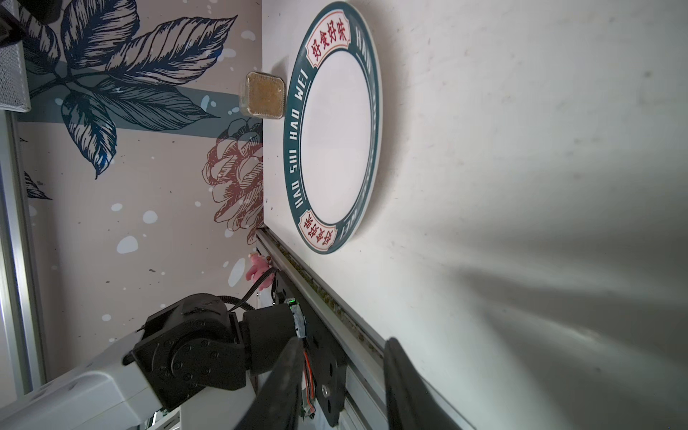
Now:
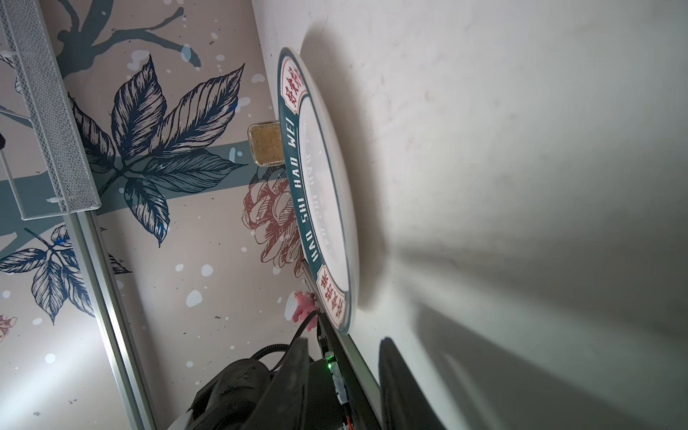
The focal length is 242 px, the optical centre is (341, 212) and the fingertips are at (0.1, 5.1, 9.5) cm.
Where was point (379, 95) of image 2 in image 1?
[422, 52]
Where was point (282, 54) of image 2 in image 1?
[329, 7]
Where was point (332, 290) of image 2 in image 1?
[317, 228]
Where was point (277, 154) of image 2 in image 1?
[269, 108]
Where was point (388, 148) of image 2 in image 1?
[421, 92]
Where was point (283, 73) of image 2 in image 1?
[318, 26]
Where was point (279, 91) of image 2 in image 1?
[303, 43]
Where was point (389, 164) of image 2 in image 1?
[420, 103]
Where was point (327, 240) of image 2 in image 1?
[320, 186]
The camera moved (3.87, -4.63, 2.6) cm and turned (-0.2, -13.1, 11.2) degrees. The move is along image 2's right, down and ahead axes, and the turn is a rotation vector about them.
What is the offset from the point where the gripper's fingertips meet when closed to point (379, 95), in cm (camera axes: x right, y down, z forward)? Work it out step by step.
Same point in image 1: (422, 52)
Lens distortion: small, but non-square pixels can throw off triangulation
Depth by eye ~ 8.4 cm
Right of the camera ~ 1.3 cm
Down from the camera ~ -3.8 cm
From the fingertips = (right, down, depth) - fingertips = (1.3, -3.8, 8.4) - (0.1, 5.1, 9.5) = (1.2, -8.9, -1.1) cm
Between the fingers? no
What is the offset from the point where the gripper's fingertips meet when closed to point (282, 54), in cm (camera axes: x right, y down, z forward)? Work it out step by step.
Same point in image 1: (329, 7)
Lens distortion: small
Corrected for the turn = (329, 7) rotated by (0.2, 13.1, -11.2) degrees = (344, 7)
Parallax in x = 344 - 282 = 62 px
Pixels from centre = 344 - 341 = 3 px
Depth = (focal length * move right - pixels from centre * move ahead) / parallax = (242 * 3.87 - 3 * 2.6) / 62 = (936.54 - 7.8) / 62 = 928.74 / 62 = 15.0 cm
Right of the camera ~ -3.7 cm
Down from the camera ~ -9.1 cm
From the fingertips = (right, down, depth) - fingertips = (-3.7, -9.1, 15.0) - (0.1, 5.1, 9.5) = (-3.8, -14.2, 5.5) cm
Between the fingers? no
